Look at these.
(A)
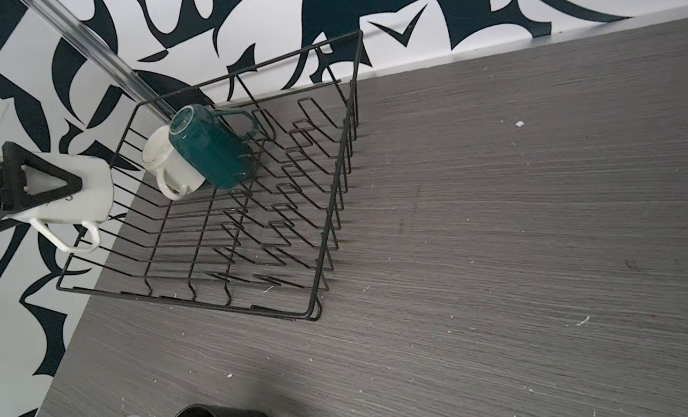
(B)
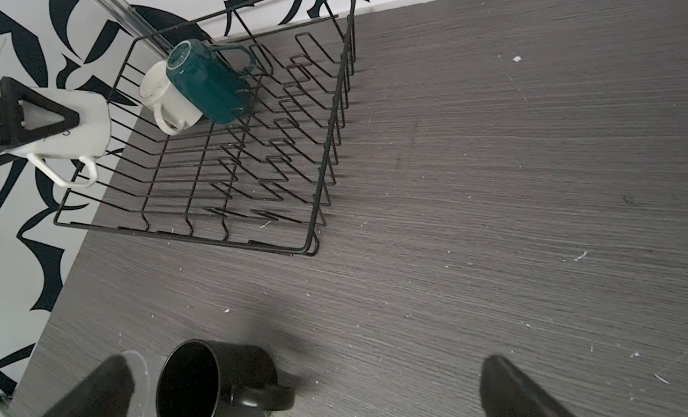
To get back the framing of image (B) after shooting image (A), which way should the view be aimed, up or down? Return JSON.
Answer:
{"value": "down"}
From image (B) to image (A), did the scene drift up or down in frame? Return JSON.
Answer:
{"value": "down"}
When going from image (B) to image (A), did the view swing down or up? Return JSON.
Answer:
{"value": "up"}
